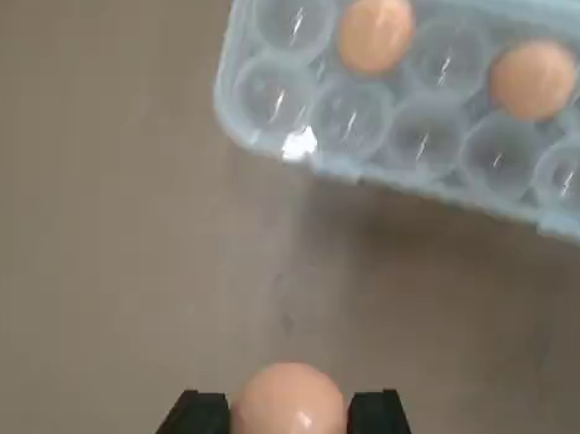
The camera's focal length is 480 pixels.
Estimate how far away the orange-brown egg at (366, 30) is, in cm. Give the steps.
Real size ≈ 4.0 cm
Endpoints: (339, 30), (412, 30)
Size in pixels = 412 - 339 = 73 px
Depth = focal length * real size / size in pixels = 480 * 4.0 / 73 = 26.3 cm
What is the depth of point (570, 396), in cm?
33.6
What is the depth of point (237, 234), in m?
0.33
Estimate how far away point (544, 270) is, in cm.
32.1
